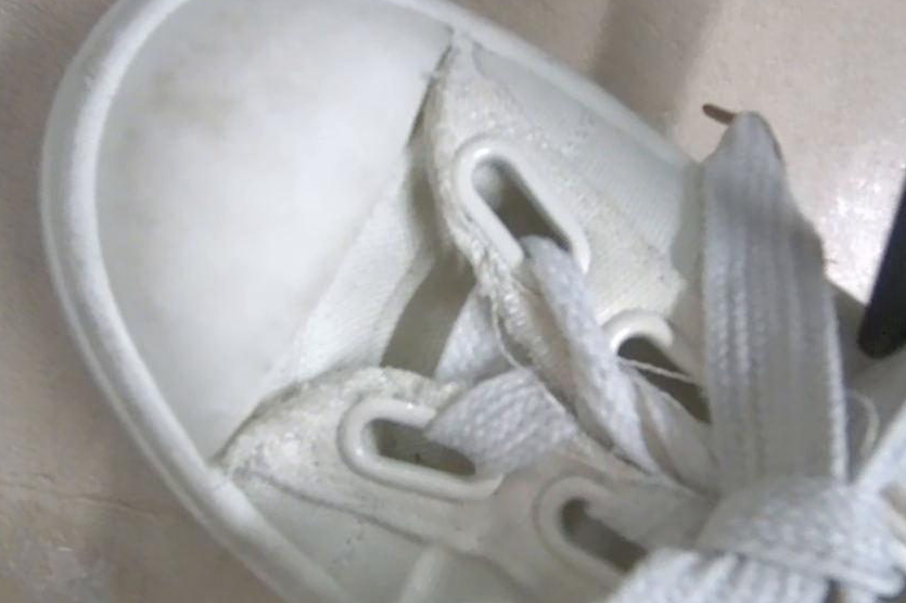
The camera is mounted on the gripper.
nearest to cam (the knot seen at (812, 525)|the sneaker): the knot
